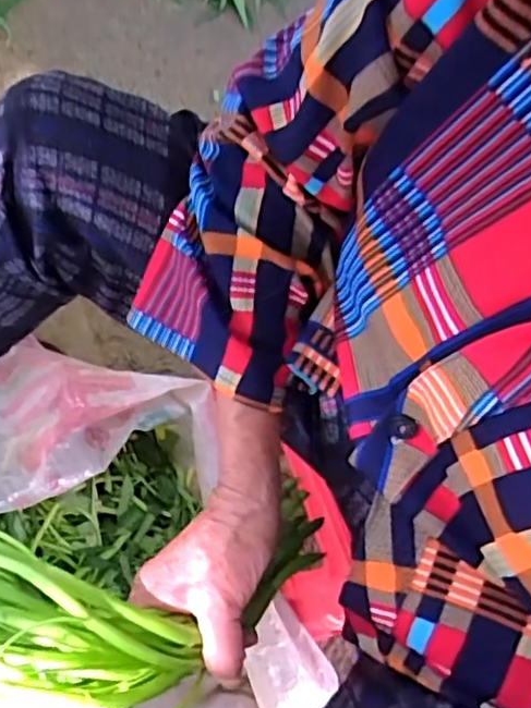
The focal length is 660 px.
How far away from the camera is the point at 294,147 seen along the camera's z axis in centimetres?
33.8

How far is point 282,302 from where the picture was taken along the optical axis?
372 mm

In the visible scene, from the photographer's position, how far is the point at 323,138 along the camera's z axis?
333 mm

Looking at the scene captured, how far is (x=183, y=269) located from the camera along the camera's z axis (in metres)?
0.375

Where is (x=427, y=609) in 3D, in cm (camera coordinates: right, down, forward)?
(7.3, 11.9, 32.2)

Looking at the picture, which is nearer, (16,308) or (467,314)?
(467,314)

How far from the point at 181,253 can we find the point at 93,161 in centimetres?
7.6

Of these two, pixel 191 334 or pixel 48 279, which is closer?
pixel 191 334

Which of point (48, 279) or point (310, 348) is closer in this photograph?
point (310, 348)

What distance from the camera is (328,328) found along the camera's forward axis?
36.8 centimetres

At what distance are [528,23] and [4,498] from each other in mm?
567

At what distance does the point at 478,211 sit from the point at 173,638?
0.244 metres

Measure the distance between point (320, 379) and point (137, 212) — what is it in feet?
0.485

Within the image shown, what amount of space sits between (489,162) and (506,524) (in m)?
0.135

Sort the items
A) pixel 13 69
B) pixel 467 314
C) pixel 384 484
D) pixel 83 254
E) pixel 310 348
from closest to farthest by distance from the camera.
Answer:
pixel 467 314, pixel 384 484, pixel 310 348, pixel 83 254, pixel 13 69

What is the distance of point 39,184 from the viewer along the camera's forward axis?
1.215 feet

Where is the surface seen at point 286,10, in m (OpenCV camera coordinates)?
(0.023, -0.523, 1.030)

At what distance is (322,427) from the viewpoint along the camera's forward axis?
397 millimetres

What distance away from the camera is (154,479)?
73.4cm

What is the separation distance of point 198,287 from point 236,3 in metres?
0.828

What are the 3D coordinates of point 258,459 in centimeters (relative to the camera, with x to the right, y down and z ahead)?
(-0.6, 5.7, 36.1)

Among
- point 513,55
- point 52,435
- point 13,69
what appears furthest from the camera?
point 13,69

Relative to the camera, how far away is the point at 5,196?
378 millimetres
